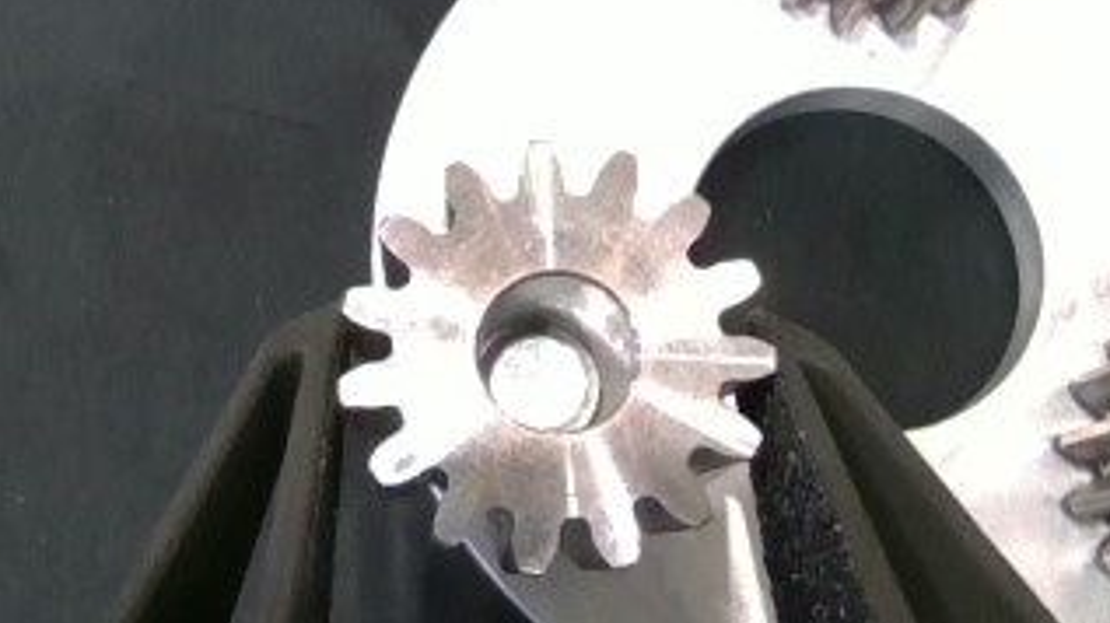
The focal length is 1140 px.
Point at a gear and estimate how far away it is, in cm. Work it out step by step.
Pixel: (558, 372)
Edges: (395, 352), (773, 369)
Span in the image = sqrt((773 - 395)**2 + (369 - 352)**2) = 378 px
Actual span ~ 3.6 cm
Depth = focal length * actual span / span in the image = 1140 * 3.6 / 378 = 10.9 cm
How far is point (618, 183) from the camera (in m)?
0.111
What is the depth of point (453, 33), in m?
0.167
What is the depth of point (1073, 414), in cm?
15.5
